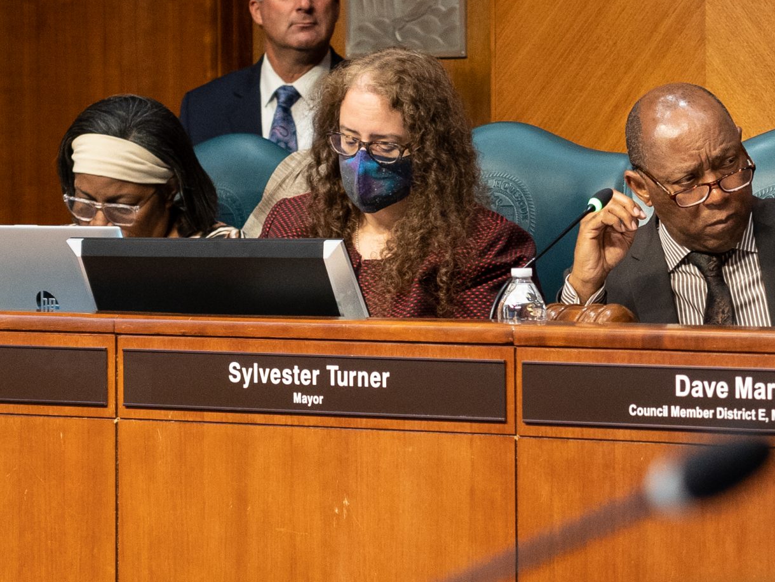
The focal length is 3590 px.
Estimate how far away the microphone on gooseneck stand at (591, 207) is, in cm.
684.8
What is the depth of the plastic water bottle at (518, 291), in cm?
589.8
